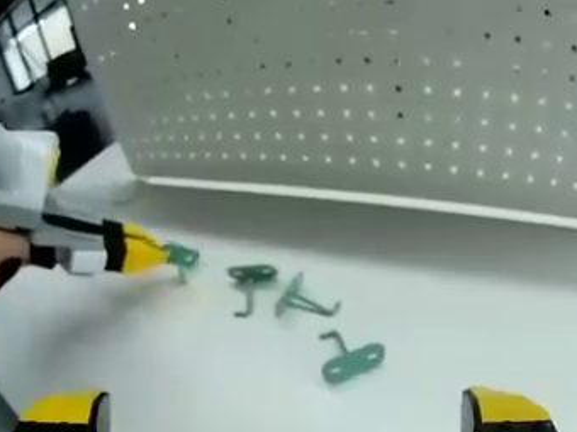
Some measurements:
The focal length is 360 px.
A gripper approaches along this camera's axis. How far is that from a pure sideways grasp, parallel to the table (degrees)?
36
